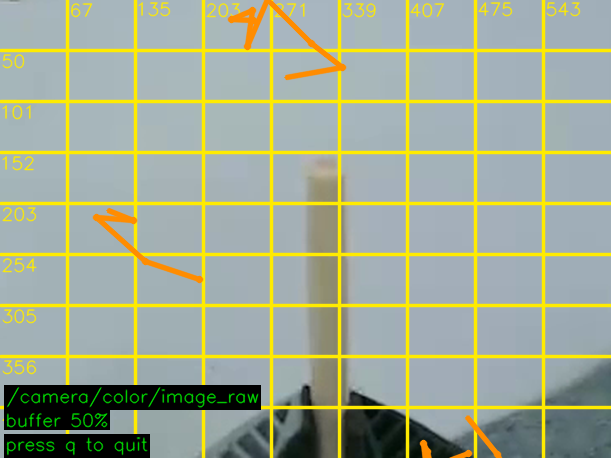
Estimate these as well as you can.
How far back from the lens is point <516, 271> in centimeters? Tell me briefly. Measured from the camera, point <516, 271> is 55.7cm away.
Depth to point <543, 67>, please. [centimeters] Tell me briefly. Point <543, 67> appears at a camera distance of 51.7cm.
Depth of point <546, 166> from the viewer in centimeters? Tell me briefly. The picture puts point <546, 166> at a depth of 54.6cm.
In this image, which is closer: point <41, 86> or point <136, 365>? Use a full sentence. In the comparison between point <41, 86> and point <136, 365>, the closer to the camera is point <41, 86>.
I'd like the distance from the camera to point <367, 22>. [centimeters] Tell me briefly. Point <367, 22> lies at roughly 43.1cm from the camera.
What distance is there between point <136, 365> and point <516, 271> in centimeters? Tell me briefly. As the crow flies, point <136, 365> to point <516, 271> is 29.2cm.
